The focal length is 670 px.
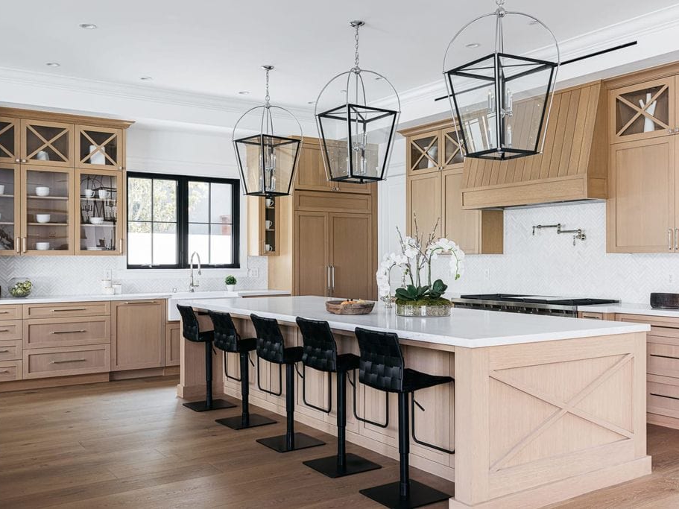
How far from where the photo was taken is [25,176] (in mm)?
6639

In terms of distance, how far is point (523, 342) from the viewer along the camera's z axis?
129 inches

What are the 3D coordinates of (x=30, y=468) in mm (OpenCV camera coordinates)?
(-1851, 1284, 4022)

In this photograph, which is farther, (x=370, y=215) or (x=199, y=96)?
(x=370, y=215)

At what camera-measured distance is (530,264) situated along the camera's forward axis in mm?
6630

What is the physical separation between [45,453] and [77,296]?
8.97 feet

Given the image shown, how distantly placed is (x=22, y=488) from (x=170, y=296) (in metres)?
3.54

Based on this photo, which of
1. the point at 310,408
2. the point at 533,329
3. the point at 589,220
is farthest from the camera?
the point at 589,220

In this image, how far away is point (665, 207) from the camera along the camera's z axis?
17.1 ft

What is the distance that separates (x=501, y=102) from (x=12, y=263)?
5.64 metres

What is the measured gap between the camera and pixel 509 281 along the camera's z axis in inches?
270

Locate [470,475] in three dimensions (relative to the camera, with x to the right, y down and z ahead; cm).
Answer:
(62, 104, 314)

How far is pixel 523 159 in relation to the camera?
602cm

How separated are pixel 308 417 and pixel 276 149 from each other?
2053 millimetres

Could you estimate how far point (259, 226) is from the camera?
804 centimetres

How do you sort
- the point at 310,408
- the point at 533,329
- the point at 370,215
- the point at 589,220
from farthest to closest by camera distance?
the point at 370,215 → the point at 589,220 → the point at 310,408 → the point at 533,329

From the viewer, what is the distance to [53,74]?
20.8ft

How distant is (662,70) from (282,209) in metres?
4.45

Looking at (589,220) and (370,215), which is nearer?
(589,220)

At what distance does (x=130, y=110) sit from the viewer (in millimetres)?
6862

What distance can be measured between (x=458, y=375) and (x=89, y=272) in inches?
208

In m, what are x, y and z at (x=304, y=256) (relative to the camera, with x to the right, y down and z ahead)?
(-0.42, 0.03, 7.92)

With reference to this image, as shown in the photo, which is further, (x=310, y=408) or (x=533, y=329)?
(x=310, y=408)
